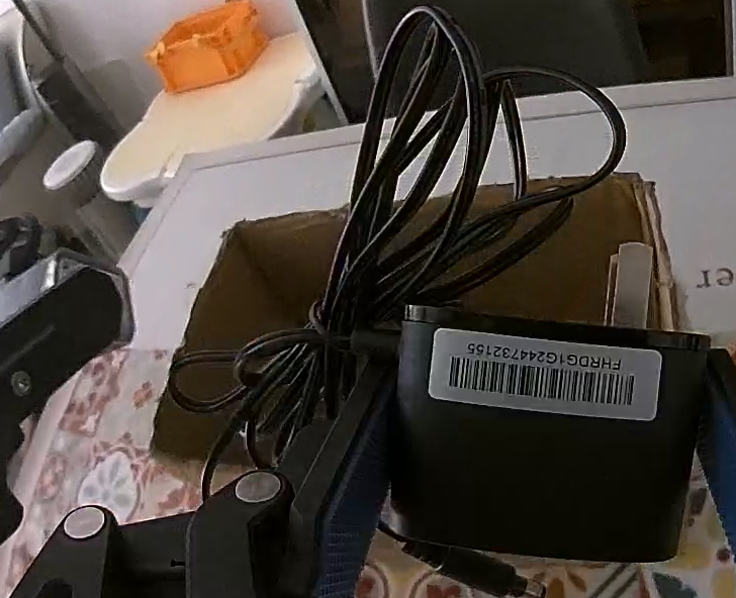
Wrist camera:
the spot at pixel 555,170 depth - 0.51 m
the spot at pixel 337,316 depth - 0.12 m
the spot at pixel 97,163 depth - 1.54 m
the spot at pixel 348,42 depth - 1.27 m
the spot at pixel 273,130 depth - 1.26 m
the spot at pixel 173,197 depth - 0.73 m
camera depth of the spot at pixel 101,50 - 1.85 m
